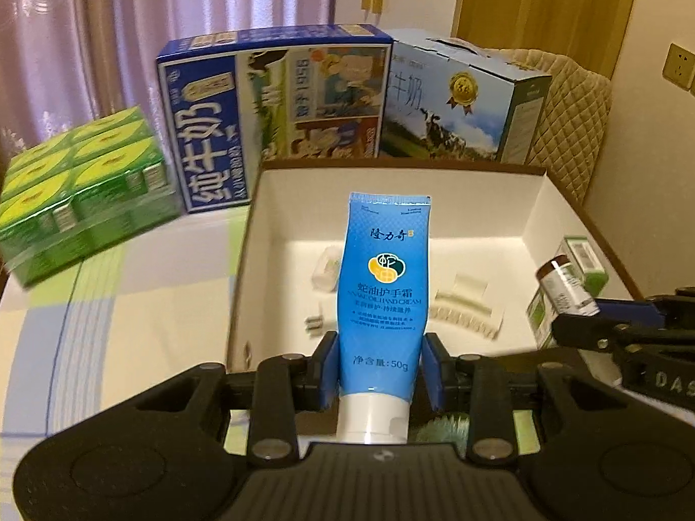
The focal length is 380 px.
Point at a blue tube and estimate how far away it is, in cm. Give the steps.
Pixel: (382, 307)
Endpoints: (337, 296), (427, 300)
Span in the image = √((427 − 337)² + (300 − 296)²) = 90 px
True span ≈ 4.0 cm
Depth = focal length × true span / span in the image = 380 × 4.0 / 90 = 16.9 cm
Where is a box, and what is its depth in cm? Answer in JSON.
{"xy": [250, 97], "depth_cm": 39.5}
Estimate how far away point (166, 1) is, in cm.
93.4
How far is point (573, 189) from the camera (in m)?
0.85
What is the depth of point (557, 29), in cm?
62.9
